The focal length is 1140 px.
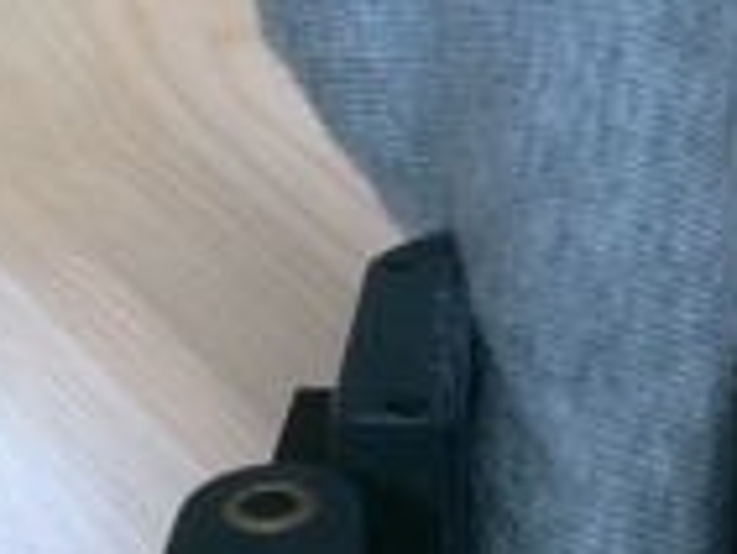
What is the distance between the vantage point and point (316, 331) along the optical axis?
0.159 meters

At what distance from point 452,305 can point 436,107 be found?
0.017m

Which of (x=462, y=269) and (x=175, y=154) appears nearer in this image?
(x=462, y=269)

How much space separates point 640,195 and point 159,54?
11.2 centimetres

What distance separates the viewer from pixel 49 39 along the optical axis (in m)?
0.179

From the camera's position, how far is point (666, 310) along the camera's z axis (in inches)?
3.18

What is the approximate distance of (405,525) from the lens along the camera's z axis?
7.4cm

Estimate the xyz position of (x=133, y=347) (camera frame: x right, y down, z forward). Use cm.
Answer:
(-3.2, 1.0, 16.2)

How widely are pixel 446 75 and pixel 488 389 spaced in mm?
25

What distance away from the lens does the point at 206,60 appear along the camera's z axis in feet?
0.572

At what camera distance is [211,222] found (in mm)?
166

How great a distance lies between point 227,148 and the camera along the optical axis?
0.555 ft

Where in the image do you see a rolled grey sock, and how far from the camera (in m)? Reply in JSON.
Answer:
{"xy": [561, 237], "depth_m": 0.082}

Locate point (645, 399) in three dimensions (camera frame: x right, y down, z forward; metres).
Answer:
(0.020, 0.009, 0.081)

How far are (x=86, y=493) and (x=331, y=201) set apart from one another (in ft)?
0.171

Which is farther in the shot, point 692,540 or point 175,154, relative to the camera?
point 175,154

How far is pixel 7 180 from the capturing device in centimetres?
17.3

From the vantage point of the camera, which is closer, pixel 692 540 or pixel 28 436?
pixel 692 540
